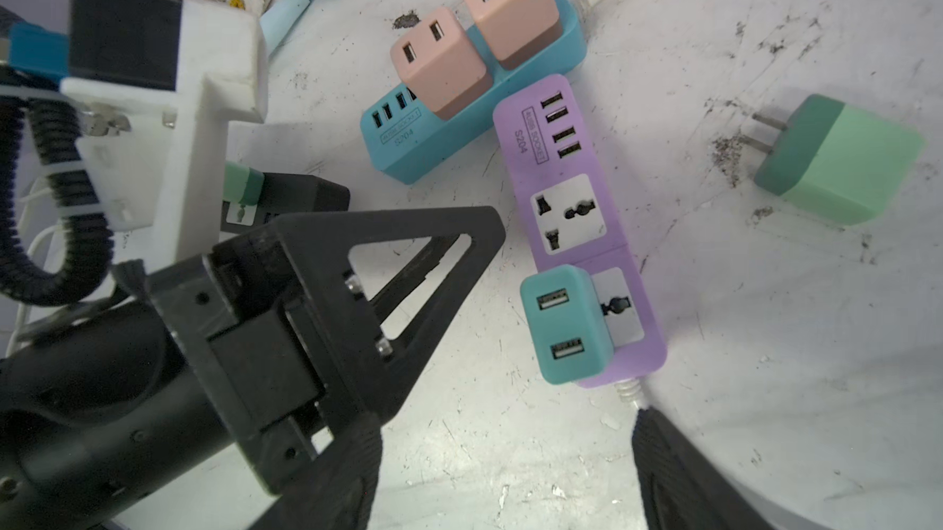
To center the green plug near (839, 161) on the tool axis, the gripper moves 15 centimetres to the right and 4 centimetres up.
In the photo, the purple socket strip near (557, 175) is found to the right of the gripper.
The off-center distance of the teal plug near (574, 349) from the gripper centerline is 3 centimetres to the right.
